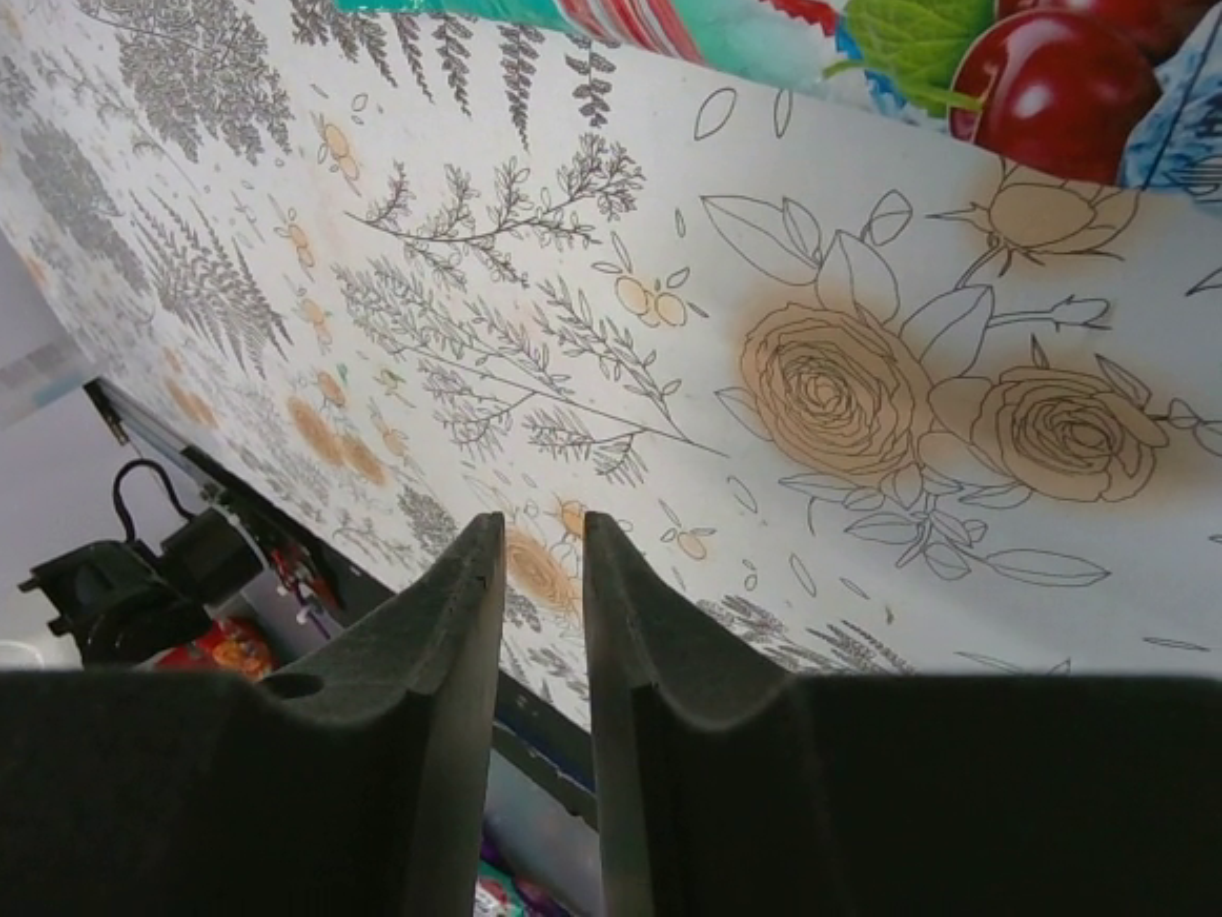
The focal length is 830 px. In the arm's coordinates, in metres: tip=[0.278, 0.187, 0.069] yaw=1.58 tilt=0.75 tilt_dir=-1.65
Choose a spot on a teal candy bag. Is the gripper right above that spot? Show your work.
Teal candy bag: pixel (1046, 34)
Where the gripper would land: (721, 371)
Offset right in the image ≈ 0.040 m
Offset up in the image ≈ 0.089 m
Image right, in the arm's axes = (cos(yaw), sin(yaw)) = (cos(1.58), sin(1.58)) = (-0.009, 1.000)
Image up, in the arm's axes = (-sin(yaw), cos(yaw)) = (-1.000, -0.009)
Move = offset right × image right + offset up × image up = 0.040 × (-0.009, 1.000) + 0.089 × (-1.000, -0.009) = (-0.089, 0.039) m
New position = tip + move = (0.278, 0.187) + (-0.089, 0.039) = (0.189, 0.226) m
Length of the move = √((-0.089)² + 0.039²) = 0.097 m
Lined up (within 0.02 m)? 0.097 ≥ 0.02, so no
